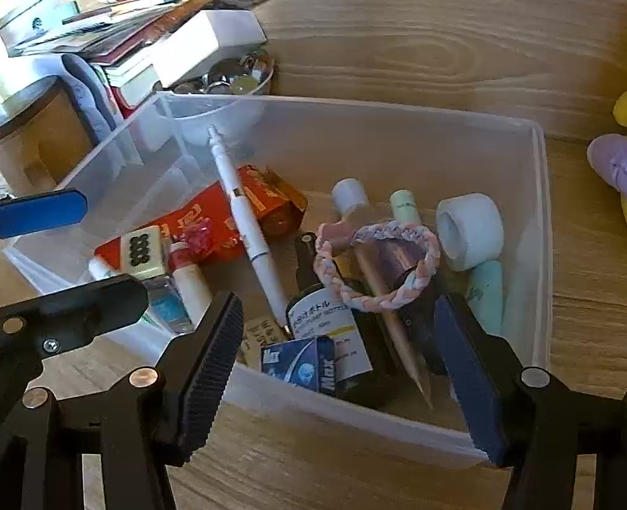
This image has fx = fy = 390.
How far does the camera sit from pixel 322,459 (cm)? Just the number.

16.1

Would you say pixel 345,198 is behind pixel 283,346, depth-wise, from the camera's view? (yes/no)

Yes

Give the 3D distance separating pixel 21,376 and pixel 185,75. Answer in cm. Just the number.

26.7

Report the depth value at pixel 28,219. Answer in cm. Just the number.

15.9

What distance separates pixel 529,260 from the camera (cm)? Just the number.

14.1

Distance of pixel 185,75 from the lens (cm)? Just the number.

28.1

how far away is pixel 283,346 from pixel 529,260
Answer in cm. Just the number.

10.4

Estimate depth: pixel 21,376. Answer in cm. Just the number.

8.5

